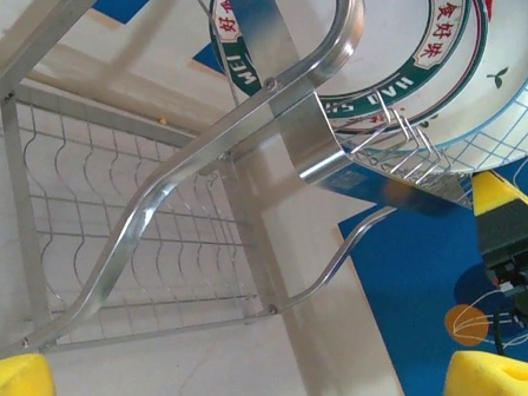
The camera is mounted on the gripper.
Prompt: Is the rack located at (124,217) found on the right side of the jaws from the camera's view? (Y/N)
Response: N

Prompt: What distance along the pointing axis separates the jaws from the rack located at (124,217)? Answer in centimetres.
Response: 22.3cm

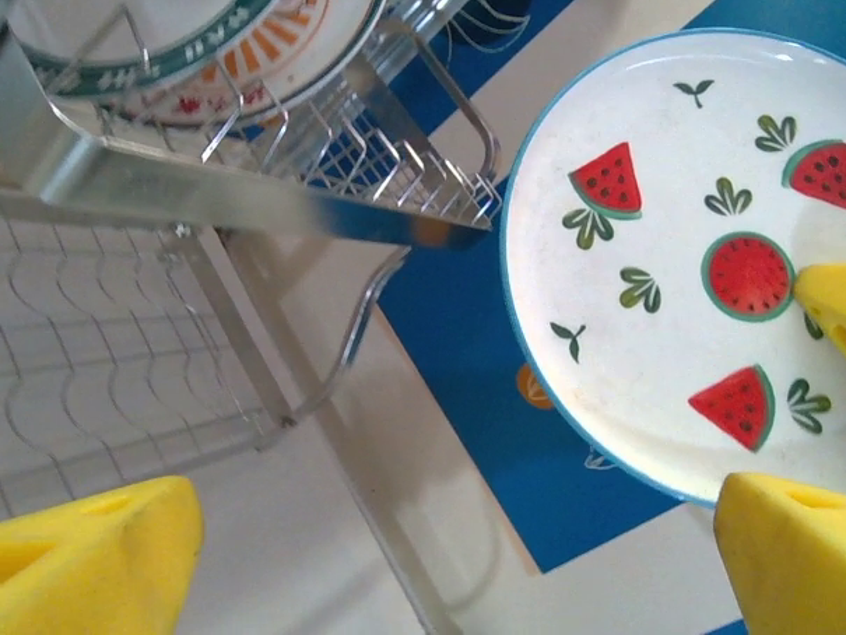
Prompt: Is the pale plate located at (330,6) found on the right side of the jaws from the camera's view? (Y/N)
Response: N

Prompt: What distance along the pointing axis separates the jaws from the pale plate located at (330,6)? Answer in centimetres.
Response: 22.6cm

